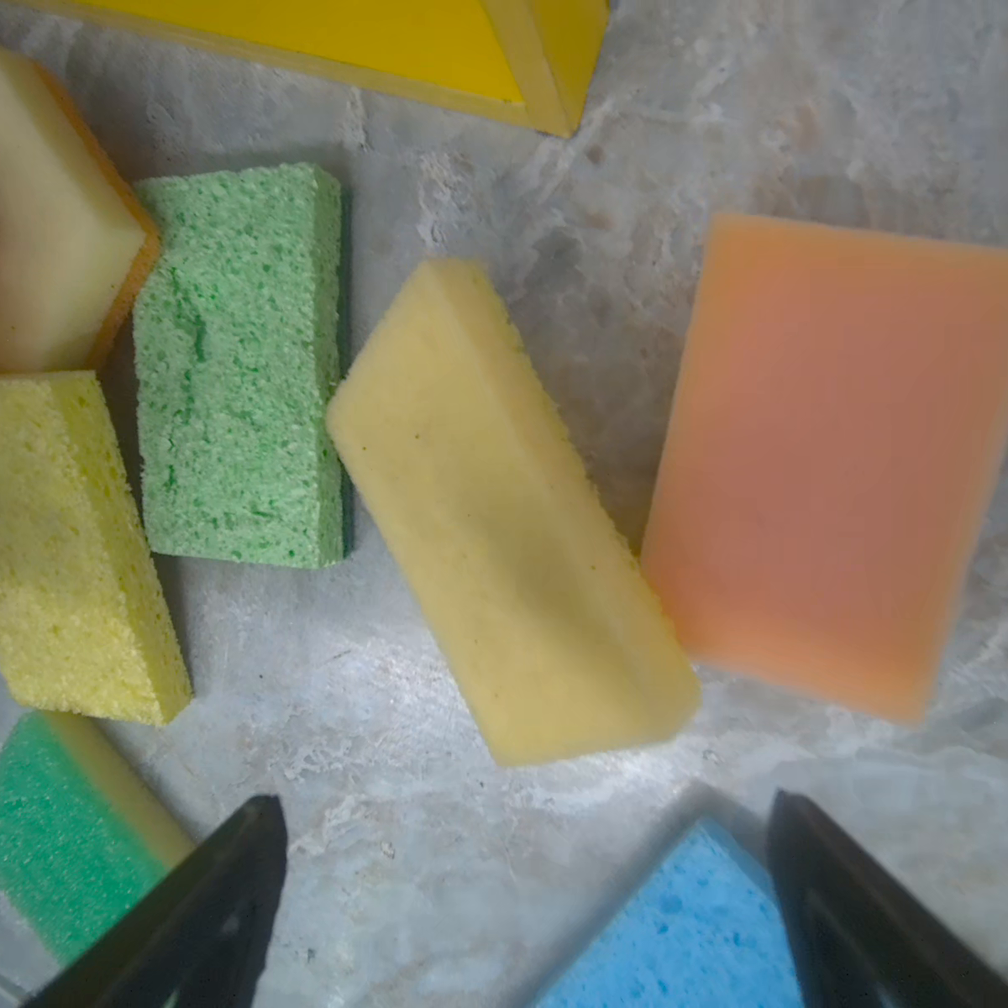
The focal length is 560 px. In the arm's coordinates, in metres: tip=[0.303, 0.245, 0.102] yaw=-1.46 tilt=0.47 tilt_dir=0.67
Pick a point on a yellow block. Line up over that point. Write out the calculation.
Yellow block: at (571, 669)
Where the gripper would land: (570, 705)
Gap right in the image ≈ 0.000 m
Gap up in the image ≈ 0.009 m
Image right, in the arm's axes = (cos(yaw), sin(yaw)) = (cos(-1.46), sin(-1.46)) = (0.111, -0.994)
Image up, in the arm's axes = (-sin(yaw), cos(yaw)) = (0.994, 0.111)
Move = gap right × image right + gap up × image up = 0.000 × (0.111, -0.994) + 0.009 × (0.994, 0.111) = (0.009, 0.001) m
New position = tip + move = (0.303, 0.245) + (0.009, 0.001) = (0.312, 0.246) m
Length of the move = √(0.009² + 0.001²) = 0.009 m
Lined up to begin with (within 0.02 m)? 0.009 < 0.02, so yes
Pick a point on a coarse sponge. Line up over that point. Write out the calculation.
Coarse sponge: at (235, 317)
Where the gripper would land: (570, 705)
Gap right in the image ≈ -0.111 m
Gap up in the image ≈ 0.100 m
Image right, in the arm's axes = (cos(yaw), sin(yaw)) = (cos(-1.46), sin(-1.46)) = (0.111, -0.994)
Image up, in the arm's axes = (-sin(yaw), cos(yaw)) = (0.994, 0.111)
Move = gap right × image right + gap up × image up = -0.111 × (0.111, -0.994) + 0.100 × (0.994, 0.111) = (0.087, 0.121) m
New position = tip + move = (0.303, 0.245) + (0.087, 0.121) = (0.390, 0.366) m
Length of the move = √(0.087² + 0.121²) = 0.149 m
Lined up to begin with (within 0.02 m)? 0.149 ≥ 0.02, so no
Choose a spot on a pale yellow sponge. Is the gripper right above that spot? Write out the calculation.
Pale yellow sponge: at (11, 438)
Where the gripper would land: (570, 705)
Gap right in the image ≈ -0.182 m
Gap up in the image ≈ 0.065 m
Image right, in the arm's axes = (cos(yaw), sin(yaw)) = (cos(-1.46), sin(-1.46)) = (0.111, -0.994)
Image up, in the arm's axes = (-sin(yaw), cos(yaw)) = (0.994, 0.111)
Move = gap right × image right + gap up × image up = -0.182 × (0.111, -0.994) + 0.065 × (0.994, 0.111) = (0.044, 0.188) m
New position = tip + move = (0.303, 0.245) + (0.044, 0.188) = (0.347, 0.433) m
Length of the move = √(0.044² + 0.188²) = 0.193 m
Lined up (within 0.02 m)? 0.193 ≥ 0.02, so no
